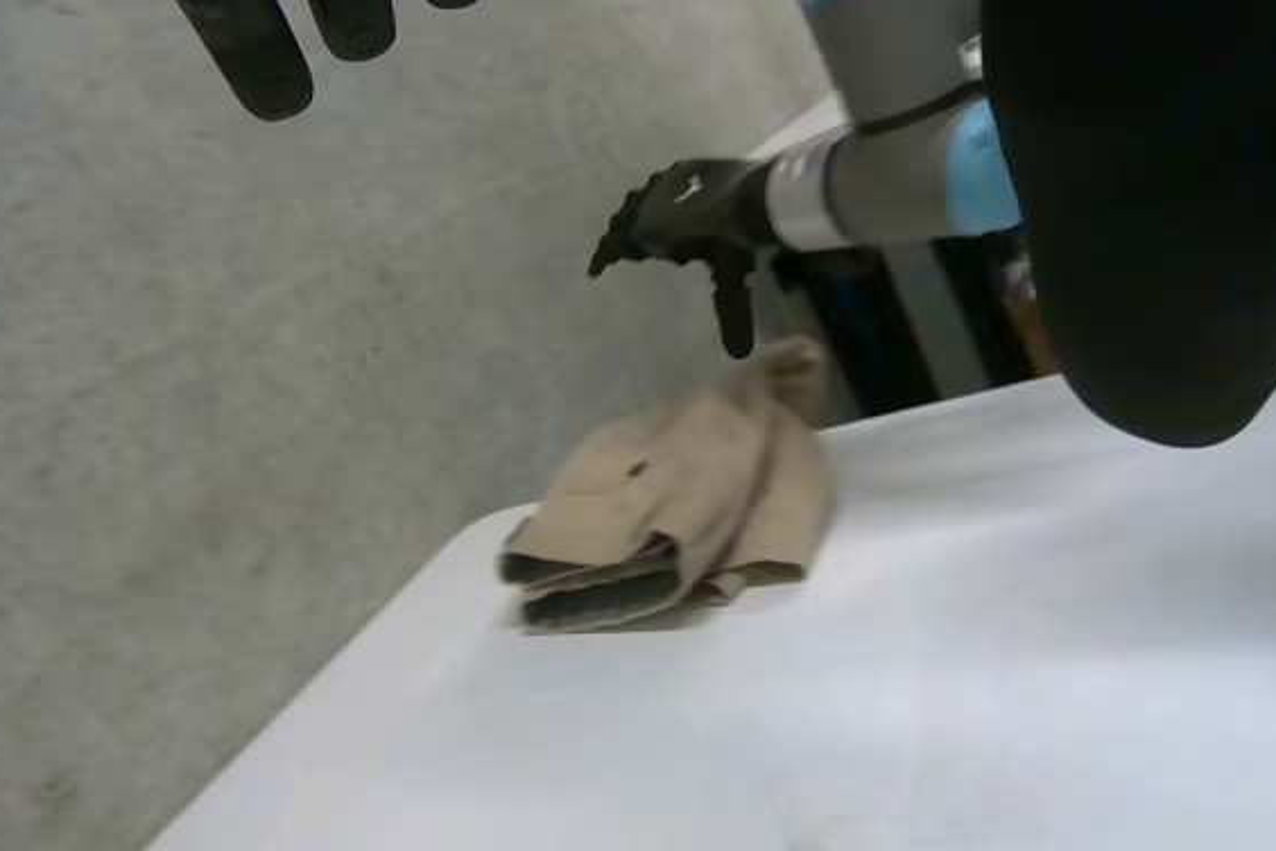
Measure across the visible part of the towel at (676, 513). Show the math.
Actual span ≈ 23.1 cm
Edge pixels: (521, 588), (819, 445)
Span in the image = √((819 − 521)² + (588 − 445)²) = 331 px
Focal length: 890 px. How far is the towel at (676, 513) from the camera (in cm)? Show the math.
Distance = focal length × actual span / span in the image = 890 × 23.1 / 331 = 62.1 cm
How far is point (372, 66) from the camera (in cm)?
103.3
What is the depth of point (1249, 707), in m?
0.330
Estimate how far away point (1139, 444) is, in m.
0.518
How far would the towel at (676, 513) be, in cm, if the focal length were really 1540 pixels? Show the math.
Distance = focal length × actual span / span in the image = 1540 × 23.1 / 331 = 107.5 cm
